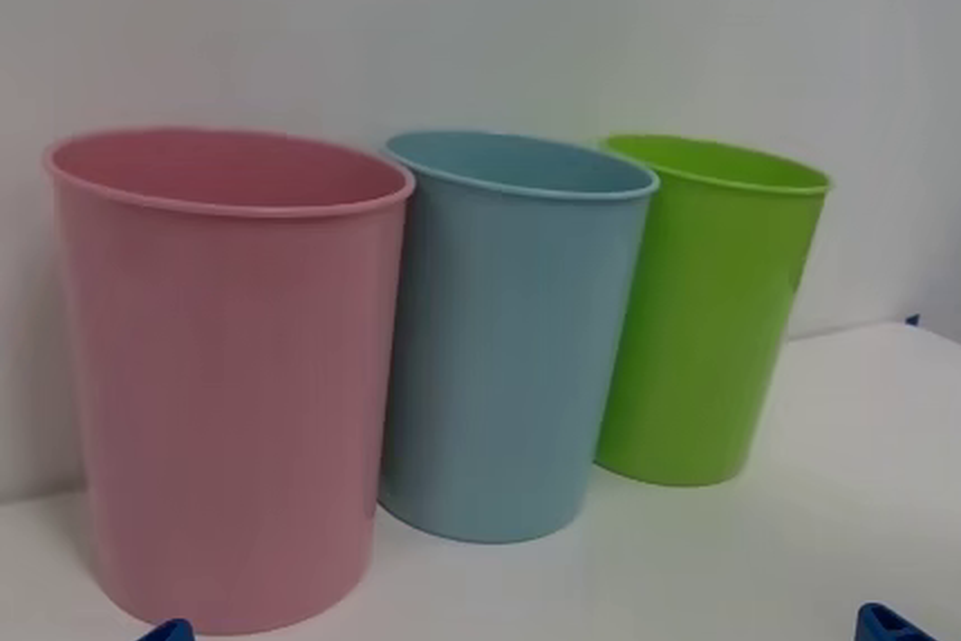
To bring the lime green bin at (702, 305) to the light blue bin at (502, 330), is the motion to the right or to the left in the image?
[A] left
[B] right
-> [A] left
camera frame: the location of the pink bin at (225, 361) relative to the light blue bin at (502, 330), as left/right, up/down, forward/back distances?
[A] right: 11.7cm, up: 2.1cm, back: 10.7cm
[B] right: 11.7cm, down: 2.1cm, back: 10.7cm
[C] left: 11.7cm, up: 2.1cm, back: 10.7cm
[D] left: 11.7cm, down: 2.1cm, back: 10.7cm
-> [D] left: 11.7cm, down: 2.1cm, back: 10.7cm
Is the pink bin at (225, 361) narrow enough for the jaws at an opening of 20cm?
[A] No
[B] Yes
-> [B] Yes
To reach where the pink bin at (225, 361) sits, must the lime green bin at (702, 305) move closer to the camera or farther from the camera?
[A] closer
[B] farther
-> [A] closer
